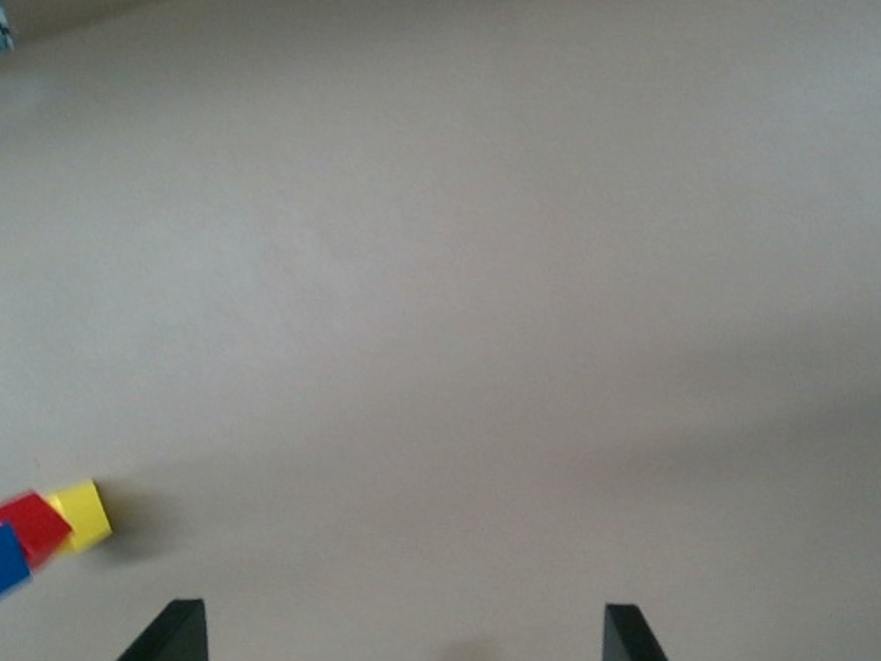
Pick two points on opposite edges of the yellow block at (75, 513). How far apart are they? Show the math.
Actual size ≈ 5.6 cm
Edges: (68, 489), (87, 548)
Size in pixels = √((87 - 68)² + (548 - 489)²) = 62 px
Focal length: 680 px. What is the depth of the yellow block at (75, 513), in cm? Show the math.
Depth = focal length · actual size / size in pixels = 680 · 5.6 / 62 = 61.4 cm
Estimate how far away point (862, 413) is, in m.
0.529
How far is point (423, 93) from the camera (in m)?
0.525
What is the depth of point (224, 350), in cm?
57.3
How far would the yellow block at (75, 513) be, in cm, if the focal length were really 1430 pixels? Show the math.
Depth = focal length · actual size / size in pixels = 1430 · 5.6 / 62 = 129.2 cm
